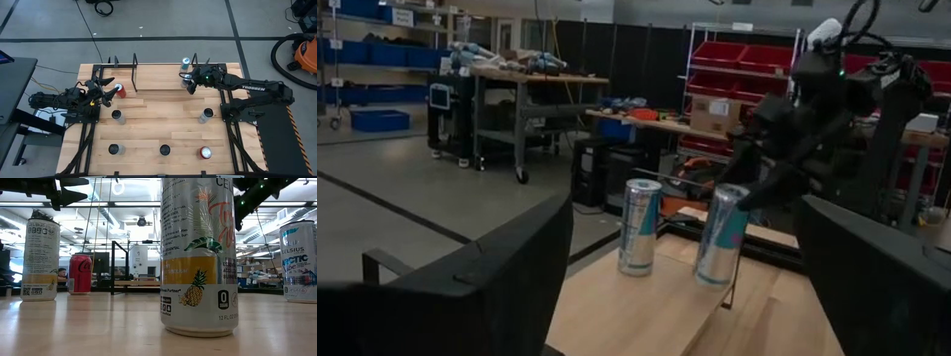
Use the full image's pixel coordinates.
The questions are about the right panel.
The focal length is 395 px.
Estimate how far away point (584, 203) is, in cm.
334.3
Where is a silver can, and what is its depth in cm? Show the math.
Position in the image: (720, 234)
Endpoints: (704, 230), (742, 240)
Span in pixels = sqrt((742 - 704)^2 + (240 - 230)^2) = 39 px
Actual span: about 5.1 cm
Distance from the camera = focal length * actual span / span in pixels = 395 * 5.1 / 39 = 51.7 cm
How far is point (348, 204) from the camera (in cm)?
273.6
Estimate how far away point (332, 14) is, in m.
4.357
